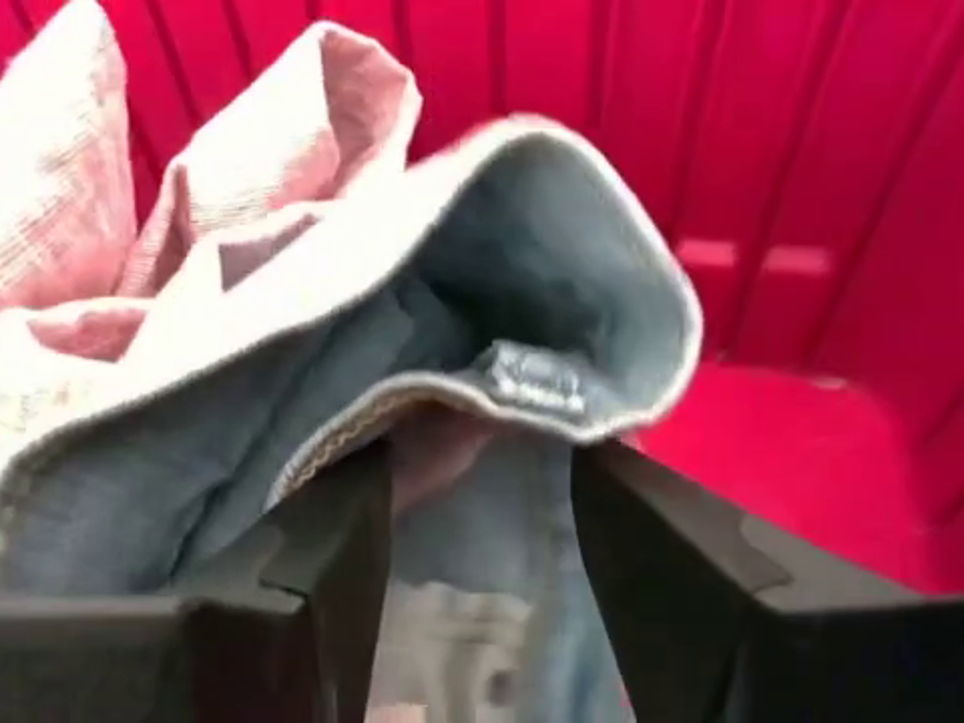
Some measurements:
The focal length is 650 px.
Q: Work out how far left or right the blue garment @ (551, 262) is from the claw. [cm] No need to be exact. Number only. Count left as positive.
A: -1
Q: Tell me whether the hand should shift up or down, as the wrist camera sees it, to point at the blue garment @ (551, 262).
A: up
